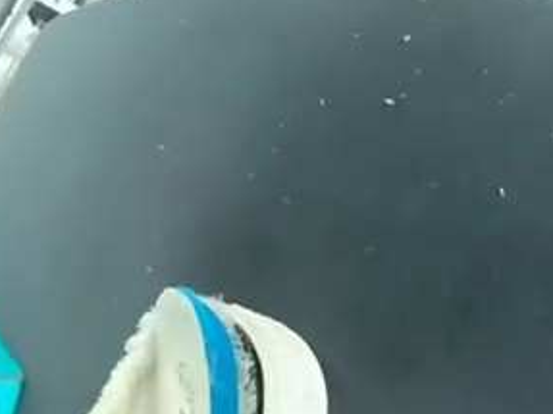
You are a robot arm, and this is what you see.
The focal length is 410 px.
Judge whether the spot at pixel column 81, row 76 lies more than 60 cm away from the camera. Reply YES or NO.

NO.

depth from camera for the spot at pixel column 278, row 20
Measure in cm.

24.2 cm.

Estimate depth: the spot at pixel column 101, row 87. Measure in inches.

12.8 in.

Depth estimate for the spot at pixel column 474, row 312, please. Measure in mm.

134 mm.

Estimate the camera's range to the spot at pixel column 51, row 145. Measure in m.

0.338 m.

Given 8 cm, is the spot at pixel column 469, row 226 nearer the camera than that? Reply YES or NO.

NO.

